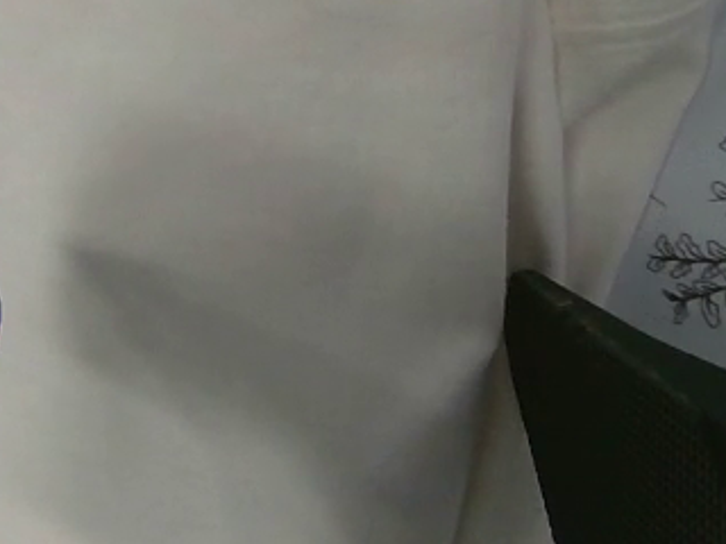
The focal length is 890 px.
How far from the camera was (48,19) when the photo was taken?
16.1 centimetres

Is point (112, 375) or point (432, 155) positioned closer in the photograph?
point (432, 155)

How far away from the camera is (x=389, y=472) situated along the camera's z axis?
152 mm

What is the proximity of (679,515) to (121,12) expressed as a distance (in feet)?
0.390

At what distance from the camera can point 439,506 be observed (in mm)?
154

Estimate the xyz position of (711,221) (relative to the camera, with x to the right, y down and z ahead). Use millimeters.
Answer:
(53, -8, 143)

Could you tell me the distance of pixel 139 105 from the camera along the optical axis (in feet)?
0.516

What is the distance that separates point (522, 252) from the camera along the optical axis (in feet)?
0.479

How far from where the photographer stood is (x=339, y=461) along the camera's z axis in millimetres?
153

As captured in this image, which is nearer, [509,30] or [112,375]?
[509,30]

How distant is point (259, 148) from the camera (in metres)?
0.150

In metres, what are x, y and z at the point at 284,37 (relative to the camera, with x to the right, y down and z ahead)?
(-0.013, -0.039, 0.144)

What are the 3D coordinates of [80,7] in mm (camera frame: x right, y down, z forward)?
(-53, -49, 158)

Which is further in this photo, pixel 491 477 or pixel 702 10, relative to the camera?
pixel 491 477

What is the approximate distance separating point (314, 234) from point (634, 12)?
60 millimetres

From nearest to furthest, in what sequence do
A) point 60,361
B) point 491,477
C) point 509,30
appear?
point 509,30
point 491,477
point 60,361

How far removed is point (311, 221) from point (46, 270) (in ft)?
0.197

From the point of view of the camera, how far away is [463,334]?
0.146 meters

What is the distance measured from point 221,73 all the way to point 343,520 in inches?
3.09

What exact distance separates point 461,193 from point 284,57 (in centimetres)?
3.7

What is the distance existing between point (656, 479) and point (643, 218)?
0.059 m

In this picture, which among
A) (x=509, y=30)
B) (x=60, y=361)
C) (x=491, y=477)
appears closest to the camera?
(x=509, y=30)

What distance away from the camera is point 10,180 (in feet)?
0.571
